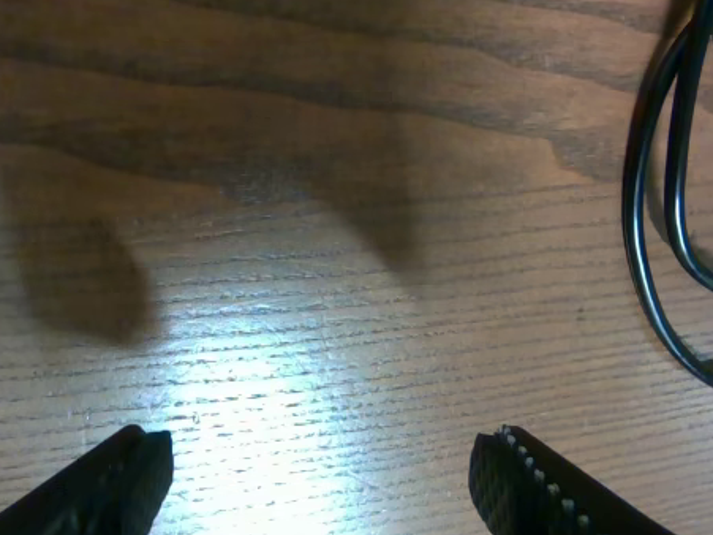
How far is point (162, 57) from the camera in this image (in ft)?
0.317

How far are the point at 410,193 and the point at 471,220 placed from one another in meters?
0.018

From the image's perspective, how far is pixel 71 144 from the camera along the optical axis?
9.6 centimetres

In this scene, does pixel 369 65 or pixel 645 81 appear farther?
pixel 645 81

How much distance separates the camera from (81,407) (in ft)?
0.363

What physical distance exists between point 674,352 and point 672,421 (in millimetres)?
30

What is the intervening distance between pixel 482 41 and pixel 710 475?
0.170 meters

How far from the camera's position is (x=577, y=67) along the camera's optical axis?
0.406 feet

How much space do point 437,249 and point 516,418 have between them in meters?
0.059

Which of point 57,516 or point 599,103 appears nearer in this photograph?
point 57,516

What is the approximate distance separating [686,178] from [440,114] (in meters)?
0.076

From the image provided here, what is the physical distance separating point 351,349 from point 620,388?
0.088 meters

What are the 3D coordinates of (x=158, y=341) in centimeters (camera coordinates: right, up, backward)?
(-4.4, -1.6, -11.2)

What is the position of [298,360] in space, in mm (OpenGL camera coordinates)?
(-14, -22, -124)

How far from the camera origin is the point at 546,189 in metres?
0.131

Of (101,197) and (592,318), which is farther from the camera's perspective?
(592,318)

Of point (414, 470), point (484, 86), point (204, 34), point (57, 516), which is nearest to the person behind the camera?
point (57, 516)

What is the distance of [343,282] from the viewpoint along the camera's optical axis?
0.121m

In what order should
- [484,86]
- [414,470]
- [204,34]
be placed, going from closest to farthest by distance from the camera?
[204,34] → [484,86] → [414,470]

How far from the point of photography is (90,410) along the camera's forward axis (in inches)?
4.40

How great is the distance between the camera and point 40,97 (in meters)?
0.092

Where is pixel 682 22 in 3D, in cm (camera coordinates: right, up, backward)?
(7.8, 5.9, -12.9)

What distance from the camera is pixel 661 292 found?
152mm
